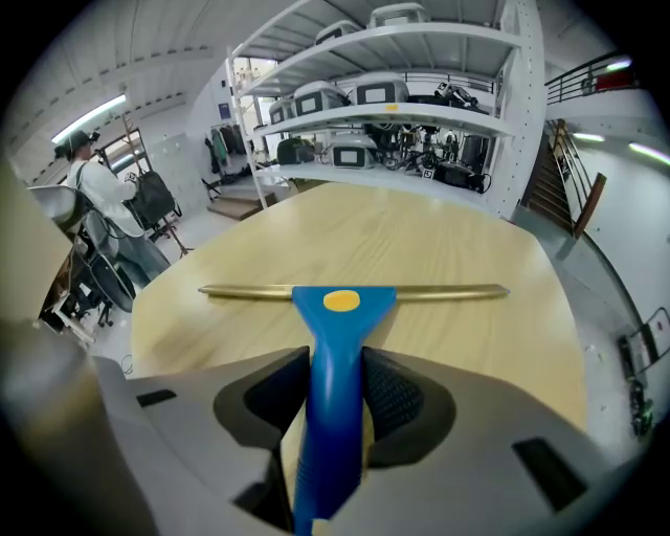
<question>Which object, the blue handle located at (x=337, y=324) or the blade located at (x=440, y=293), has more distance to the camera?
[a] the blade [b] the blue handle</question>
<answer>a</answer>
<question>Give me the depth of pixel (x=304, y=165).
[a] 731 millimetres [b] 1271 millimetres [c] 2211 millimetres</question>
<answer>b</answer>
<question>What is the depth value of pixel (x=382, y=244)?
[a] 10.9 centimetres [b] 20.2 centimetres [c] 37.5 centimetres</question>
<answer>b</answer>
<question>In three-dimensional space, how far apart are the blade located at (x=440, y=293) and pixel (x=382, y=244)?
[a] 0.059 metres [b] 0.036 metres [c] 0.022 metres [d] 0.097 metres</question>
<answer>d</answer>
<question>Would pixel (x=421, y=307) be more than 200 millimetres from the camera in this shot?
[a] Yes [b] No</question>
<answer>b</answer>
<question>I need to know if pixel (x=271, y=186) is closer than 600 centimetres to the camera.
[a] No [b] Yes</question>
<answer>b</answer>
